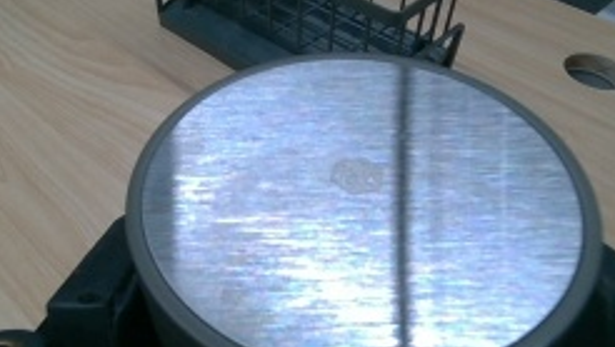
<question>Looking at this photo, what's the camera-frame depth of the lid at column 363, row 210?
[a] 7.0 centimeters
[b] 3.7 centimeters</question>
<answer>a</answer>
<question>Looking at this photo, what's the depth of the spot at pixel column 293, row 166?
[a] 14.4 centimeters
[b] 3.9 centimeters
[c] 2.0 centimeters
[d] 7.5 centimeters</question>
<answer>d</answer>
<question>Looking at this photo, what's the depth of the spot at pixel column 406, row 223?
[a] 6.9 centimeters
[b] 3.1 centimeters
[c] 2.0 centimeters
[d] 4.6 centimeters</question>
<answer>a</answer>
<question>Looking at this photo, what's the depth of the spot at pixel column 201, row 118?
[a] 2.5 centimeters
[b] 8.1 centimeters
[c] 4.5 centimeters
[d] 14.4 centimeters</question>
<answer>b</answer>
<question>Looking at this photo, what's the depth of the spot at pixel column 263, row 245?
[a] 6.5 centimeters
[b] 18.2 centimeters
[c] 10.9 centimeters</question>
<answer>a</answer>
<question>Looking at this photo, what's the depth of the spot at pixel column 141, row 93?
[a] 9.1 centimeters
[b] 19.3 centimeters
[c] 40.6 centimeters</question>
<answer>c</answer>
